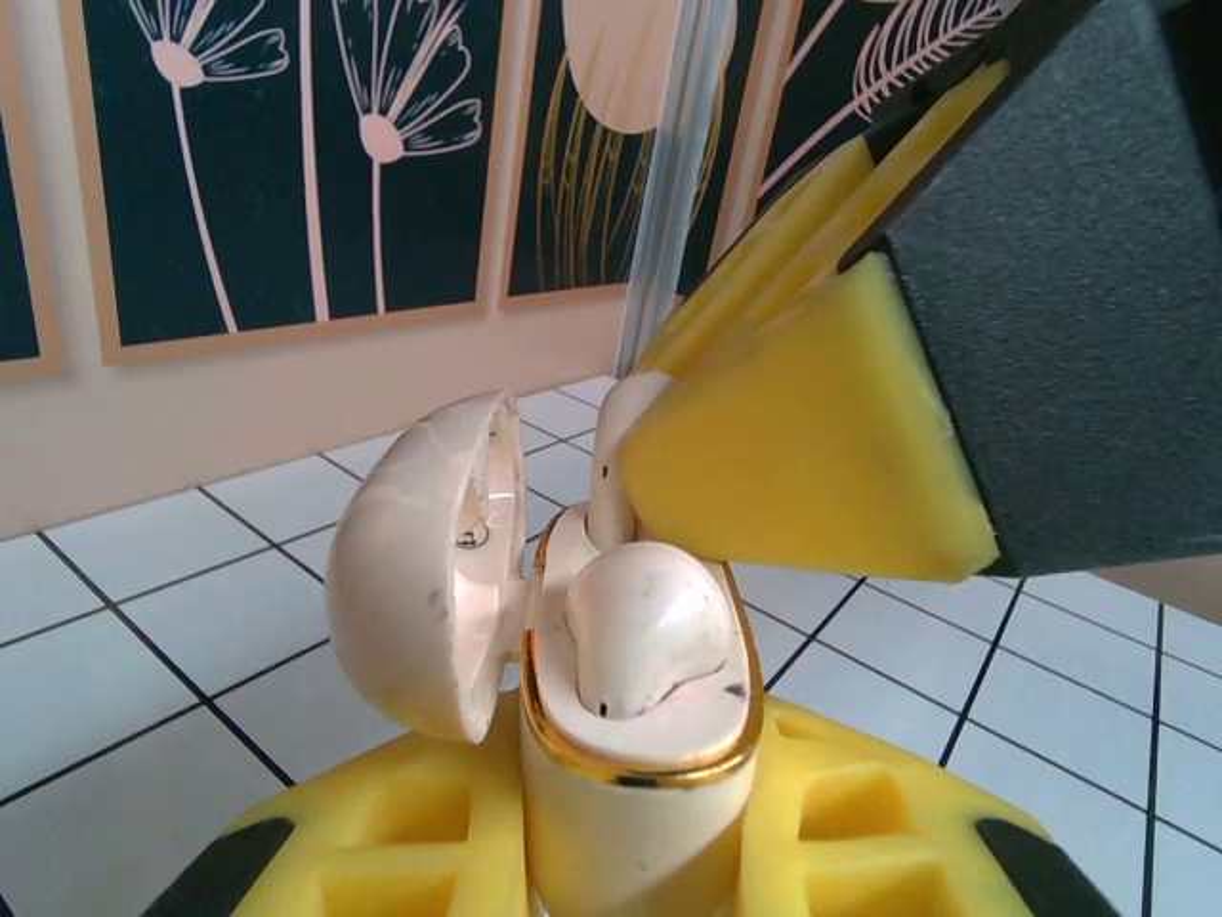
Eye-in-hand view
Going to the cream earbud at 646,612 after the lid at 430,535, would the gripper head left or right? right
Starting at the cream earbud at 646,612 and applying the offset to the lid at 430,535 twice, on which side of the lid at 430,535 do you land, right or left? left
